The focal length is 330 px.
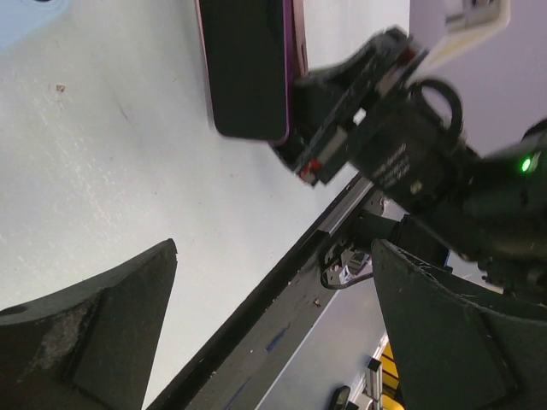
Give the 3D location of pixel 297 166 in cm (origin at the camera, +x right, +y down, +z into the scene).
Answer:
(1.4, -2.8, 22.9)

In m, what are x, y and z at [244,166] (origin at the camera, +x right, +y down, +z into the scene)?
(-0.029, -0.037, 0.305)

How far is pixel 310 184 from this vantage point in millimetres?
227

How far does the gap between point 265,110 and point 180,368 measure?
0.782ft

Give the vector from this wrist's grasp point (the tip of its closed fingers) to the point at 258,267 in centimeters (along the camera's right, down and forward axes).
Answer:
(-1.7, 4.7, 20.9)

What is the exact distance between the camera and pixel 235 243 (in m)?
0.320

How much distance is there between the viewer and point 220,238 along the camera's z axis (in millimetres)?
303

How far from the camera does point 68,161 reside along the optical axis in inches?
7.40

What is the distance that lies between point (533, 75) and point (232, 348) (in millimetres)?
616

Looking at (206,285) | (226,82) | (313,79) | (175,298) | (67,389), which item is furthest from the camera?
(206,285)

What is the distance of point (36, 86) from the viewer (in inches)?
6.62

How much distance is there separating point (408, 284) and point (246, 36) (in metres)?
0.184

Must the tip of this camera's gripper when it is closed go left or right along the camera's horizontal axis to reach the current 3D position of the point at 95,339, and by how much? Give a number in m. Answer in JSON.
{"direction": "left", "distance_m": 0.044}

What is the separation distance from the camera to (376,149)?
20.1 centimetres

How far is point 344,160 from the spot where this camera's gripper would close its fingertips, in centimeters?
8.5

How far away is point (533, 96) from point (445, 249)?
34.6 cm

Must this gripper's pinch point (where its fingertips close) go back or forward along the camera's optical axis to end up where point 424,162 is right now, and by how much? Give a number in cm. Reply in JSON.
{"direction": "forward", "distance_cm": 4.7}

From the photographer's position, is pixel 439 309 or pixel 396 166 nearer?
pixel 439 309

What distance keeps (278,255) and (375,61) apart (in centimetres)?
25.1

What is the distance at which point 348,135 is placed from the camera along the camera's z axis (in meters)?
0.198

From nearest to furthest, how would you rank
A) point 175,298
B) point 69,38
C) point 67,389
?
point 67,389
point 69,38
point 175,298

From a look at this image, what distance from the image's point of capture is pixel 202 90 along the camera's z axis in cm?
24.7

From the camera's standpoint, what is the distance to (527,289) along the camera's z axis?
0.658 ft

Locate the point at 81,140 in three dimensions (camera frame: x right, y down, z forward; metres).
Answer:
(-0.112, -0.039, 0.191)

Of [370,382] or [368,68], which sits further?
[370,382]

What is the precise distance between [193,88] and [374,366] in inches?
31.71
